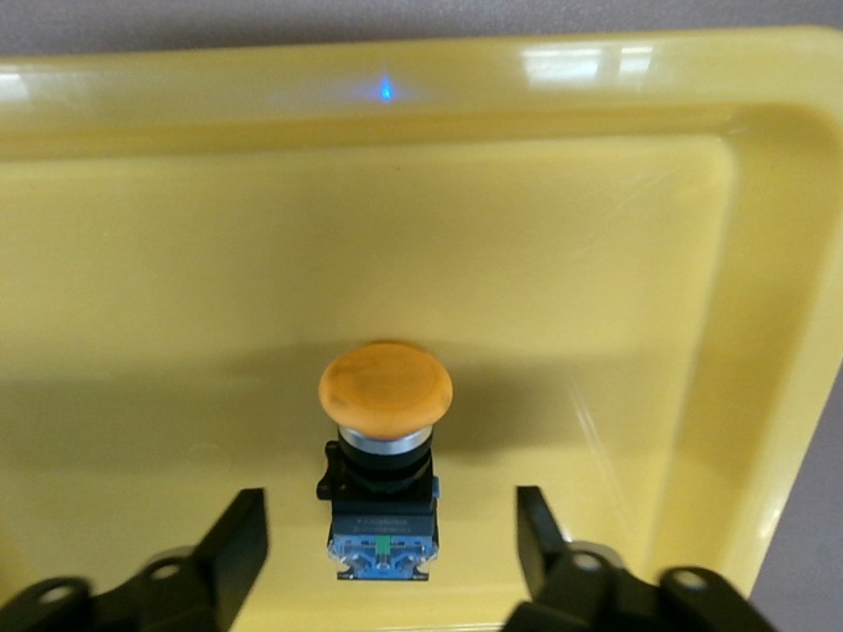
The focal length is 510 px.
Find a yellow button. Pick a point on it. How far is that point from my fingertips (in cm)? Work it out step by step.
Where the fingertips would meet: pixel (391, 503), depth ≈ 16.4 cm
Yellow button: pixel (385, 389), depth ≈ 15.0 cm
Ahead = object depth - fingertip depth = 15.0 - 16.4 = -1.4 cm
Right of the fingertips ≈ -0.1 cm
Down from the fingertips ≈ -3.9 cm
Total distance = √(ahead² + right² + down²) = √((-1.4)² + (-0.1)² + (-3.9)²) = 4.1 cm
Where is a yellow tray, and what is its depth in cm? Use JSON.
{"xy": [596, 217], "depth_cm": 14.7}
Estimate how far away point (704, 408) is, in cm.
16.8
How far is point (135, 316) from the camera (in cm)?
15.9
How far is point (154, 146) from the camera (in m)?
0.129
